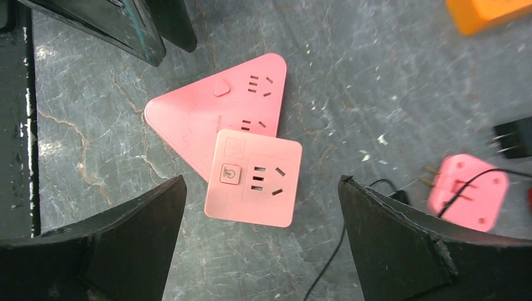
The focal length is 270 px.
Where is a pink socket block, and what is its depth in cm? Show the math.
Pixel: (251, 188)
Endpoints: (246, 222), (261, 136)
Apparent size = sqrt((261 - 246)^2 + (222 - 136)^2) = 87 px
Physical size: about 5.8 cm
Depth = focal length * physical size / apparent size = 270 * 5.8 / 87 = 18.0 cm
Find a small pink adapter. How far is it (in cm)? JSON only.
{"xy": [473, 211], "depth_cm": 24.7}
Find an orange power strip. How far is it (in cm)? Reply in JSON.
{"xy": [477, 15], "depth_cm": 25.9}
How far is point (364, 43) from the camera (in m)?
0.28
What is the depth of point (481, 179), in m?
0.25
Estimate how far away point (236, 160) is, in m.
0.18
